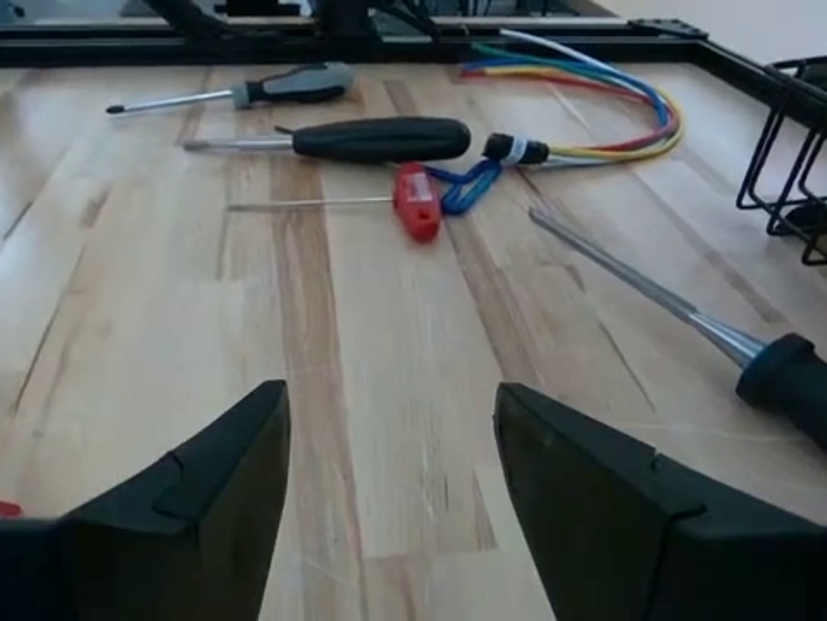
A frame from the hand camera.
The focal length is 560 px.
If someone at the camera is told to take the rightmost of the two, which do they pick, the black handle at (791,385) or the red handle at (416,199)? Answer in JSON.
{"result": "the black handle"}

If someone accidentally deleted half the image and the black handle at (791,385) survived, which half went, right or left? Answer in JSON.
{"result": "left"}

Scanning upward from the bottom edge of the image, which of the red handle at (416,199) or the black handle at (791,385) do you hit first? Answer in JSON.
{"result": "the black handle"}

